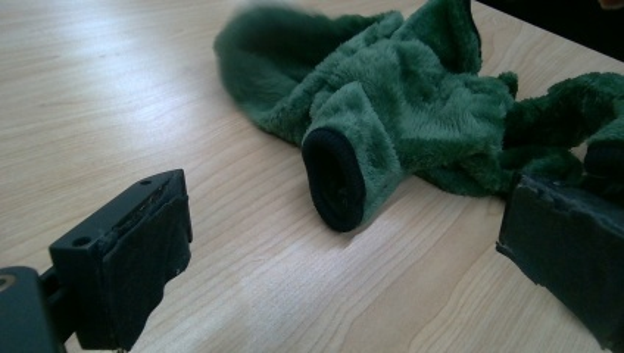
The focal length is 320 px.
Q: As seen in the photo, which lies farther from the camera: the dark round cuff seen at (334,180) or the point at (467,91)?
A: the point at (467,91)
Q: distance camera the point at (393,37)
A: roughly 20.2 cm
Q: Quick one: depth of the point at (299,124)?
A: roughly 19.7 cm
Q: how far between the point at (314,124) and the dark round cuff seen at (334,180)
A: roughly 3.1 cm
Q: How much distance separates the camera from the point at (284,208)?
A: roughly 17.2 cm
